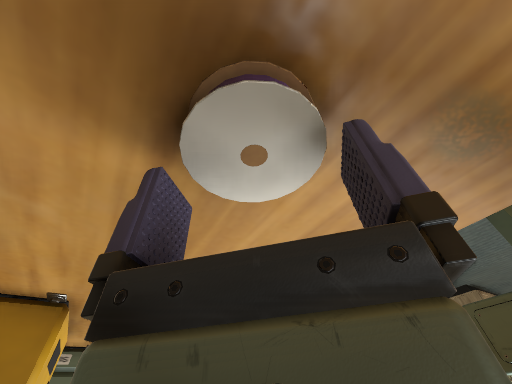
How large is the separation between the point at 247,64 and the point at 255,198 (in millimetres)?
82

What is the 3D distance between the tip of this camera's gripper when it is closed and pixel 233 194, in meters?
0.032

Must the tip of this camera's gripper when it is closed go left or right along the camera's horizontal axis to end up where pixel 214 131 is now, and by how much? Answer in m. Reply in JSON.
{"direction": "left", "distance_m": 0.022}

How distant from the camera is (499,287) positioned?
322.1cm

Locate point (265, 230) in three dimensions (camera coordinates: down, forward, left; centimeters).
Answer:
(4.0, 24.1, -1.0)

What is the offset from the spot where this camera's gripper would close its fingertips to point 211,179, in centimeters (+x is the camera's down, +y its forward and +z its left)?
(0.4, 1.4, 2.8)

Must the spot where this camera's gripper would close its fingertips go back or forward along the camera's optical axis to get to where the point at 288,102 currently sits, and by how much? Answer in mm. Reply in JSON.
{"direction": "back", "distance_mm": 20}

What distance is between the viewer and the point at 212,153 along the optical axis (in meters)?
0.130

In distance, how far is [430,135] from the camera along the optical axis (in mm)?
163

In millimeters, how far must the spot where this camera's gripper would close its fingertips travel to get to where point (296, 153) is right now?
26

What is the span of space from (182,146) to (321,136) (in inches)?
3.00

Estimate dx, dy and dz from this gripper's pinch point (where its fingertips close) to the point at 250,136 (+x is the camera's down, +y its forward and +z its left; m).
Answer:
(-0.018, -0.008, 0.003)

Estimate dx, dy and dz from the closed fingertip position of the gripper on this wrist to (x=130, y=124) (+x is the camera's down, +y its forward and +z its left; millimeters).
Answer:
(-31, 14, 79)

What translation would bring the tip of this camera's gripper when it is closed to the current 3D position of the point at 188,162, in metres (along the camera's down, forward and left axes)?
(-0.006, 0.003, 0.039)

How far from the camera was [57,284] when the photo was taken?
31.0 centimetres

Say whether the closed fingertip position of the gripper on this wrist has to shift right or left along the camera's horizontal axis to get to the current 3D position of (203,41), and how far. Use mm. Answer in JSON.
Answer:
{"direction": "left", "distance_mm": 26}

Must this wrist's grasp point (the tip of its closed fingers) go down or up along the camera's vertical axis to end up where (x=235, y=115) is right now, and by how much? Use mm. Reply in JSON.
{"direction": "up", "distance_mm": 26}

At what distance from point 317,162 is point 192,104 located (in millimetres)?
82

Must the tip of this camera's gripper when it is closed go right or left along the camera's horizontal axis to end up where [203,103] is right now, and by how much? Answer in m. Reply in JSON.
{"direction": "left", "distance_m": 0.025}

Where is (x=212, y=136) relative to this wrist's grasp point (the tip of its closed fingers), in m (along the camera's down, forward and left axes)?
(-0.018, -0.009, 0.023)
